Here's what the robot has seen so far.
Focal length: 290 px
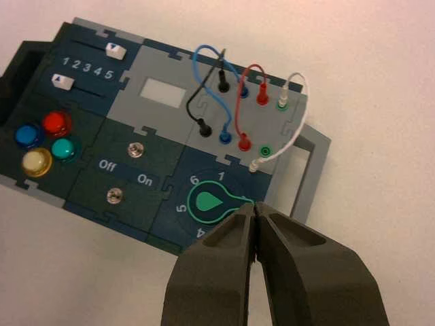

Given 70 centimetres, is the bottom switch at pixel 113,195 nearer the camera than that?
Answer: Yes.
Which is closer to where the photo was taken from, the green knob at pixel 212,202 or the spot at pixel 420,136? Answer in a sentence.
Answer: The nearer one is the green knob at pixel 212,202.
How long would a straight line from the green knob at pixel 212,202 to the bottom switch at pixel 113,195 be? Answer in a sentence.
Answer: That's roughly 11.2 centimetres.
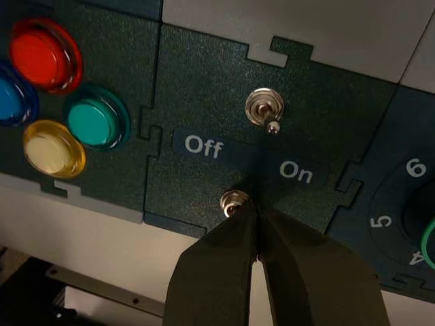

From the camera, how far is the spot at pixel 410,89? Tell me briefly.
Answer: Depth: 11.2 centimetres.
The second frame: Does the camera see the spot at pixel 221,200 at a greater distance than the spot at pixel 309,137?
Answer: Yes.
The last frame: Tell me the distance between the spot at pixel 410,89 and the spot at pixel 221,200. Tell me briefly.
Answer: roughly 10.1 centimetres
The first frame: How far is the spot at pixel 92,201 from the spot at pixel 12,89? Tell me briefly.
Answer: About 17.7 centimetres, straight-line.
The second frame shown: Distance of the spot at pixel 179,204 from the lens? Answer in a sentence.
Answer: The spot at pixel 179,204 sits about 16.2 centimetres away.
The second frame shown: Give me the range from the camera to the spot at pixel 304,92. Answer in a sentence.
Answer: I'd say 12.1 centimetres.
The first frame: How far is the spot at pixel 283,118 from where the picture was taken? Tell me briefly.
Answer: 31.4 centimetres from the camera.
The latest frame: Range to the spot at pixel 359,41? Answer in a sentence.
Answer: I'd estimate 10.9 centimetres.
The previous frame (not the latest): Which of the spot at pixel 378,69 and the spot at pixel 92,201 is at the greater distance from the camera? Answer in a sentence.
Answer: The spot at pixel 378,69 is more distant.
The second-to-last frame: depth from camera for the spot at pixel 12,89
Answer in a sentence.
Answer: The depth is 36.5 centimetres.
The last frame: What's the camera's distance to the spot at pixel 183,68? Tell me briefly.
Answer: About 12.8 centimetres from the camera.
